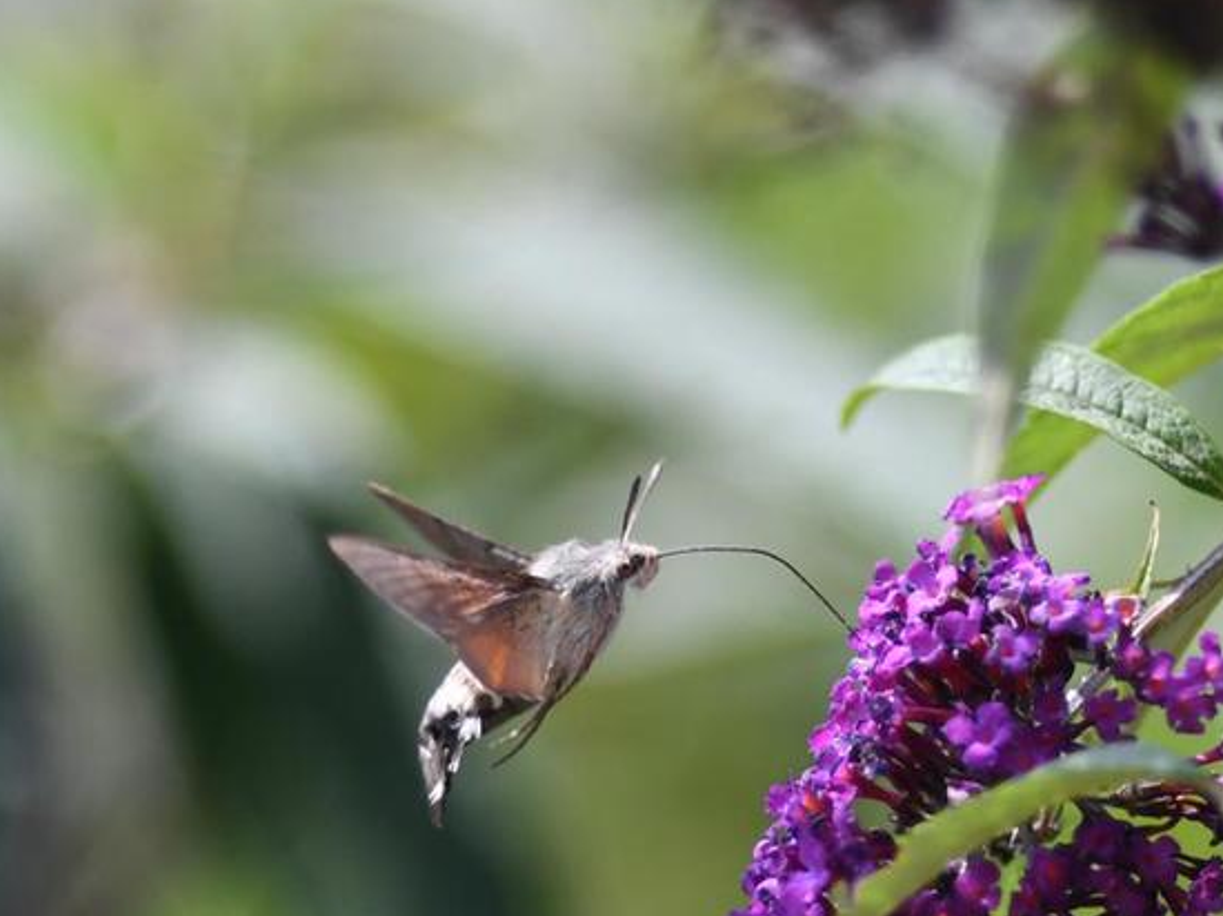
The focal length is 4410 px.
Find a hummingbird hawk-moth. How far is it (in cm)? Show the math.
Position in the image: (505, 619)
Edge pixels: (414, 730), (757, 548)
Size in pixels = √((757 − 414)² + (730 − 548)²) = 388 px
Physical size ≈ 4.6 cm
Depth = focal length × physical size ÷ size in pixels = 4410 × 4.6 ÷ 388 = 52.3 cm
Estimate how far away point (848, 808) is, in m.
0.409
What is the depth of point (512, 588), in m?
0.521
